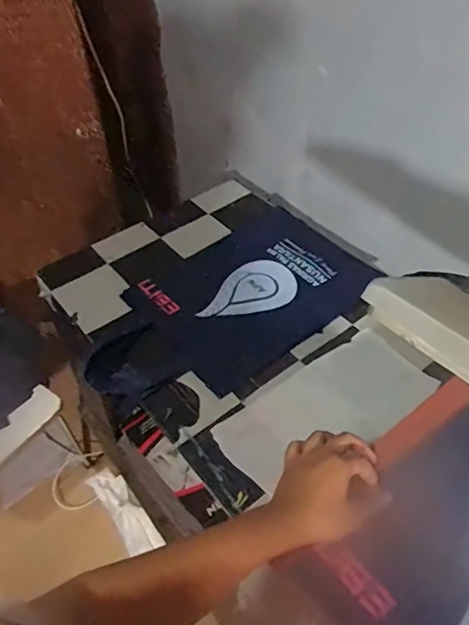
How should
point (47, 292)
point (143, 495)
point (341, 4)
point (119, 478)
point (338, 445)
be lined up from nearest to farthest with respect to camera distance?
point (338, 445), point (341, 4), point (47, 292), point (143, 495), point (119, 478)

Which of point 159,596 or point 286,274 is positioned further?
point 286,274

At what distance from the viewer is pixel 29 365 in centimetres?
146.8

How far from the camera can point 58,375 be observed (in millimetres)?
1517

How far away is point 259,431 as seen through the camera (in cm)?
78.0

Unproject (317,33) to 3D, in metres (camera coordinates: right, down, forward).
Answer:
(0.158, -0.532, 1.025)

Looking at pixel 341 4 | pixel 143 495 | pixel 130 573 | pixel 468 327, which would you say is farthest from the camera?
pixel 143 495

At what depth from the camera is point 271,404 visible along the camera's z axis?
0.817 meters

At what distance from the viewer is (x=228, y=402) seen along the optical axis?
0.837 metres

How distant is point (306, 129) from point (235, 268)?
0.366 meters

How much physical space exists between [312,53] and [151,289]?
56.3cm

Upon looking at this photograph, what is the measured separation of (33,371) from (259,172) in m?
0.818

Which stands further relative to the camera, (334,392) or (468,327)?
(334,392)

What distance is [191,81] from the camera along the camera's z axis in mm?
1360

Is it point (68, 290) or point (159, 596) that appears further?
point (68, 290)

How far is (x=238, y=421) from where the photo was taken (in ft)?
2.648

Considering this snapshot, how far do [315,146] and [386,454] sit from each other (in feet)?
2.520

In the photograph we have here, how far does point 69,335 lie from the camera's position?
152.8 centimetres

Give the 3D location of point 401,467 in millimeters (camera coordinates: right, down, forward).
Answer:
(188, 174, 603)

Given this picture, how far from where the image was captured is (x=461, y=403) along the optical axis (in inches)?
25.91

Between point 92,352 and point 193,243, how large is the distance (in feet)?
1.082

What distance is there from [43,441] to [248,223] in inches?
40.33

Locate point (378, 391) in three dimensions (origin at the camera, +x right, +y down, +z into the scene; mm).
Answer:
(217, 119, 810)
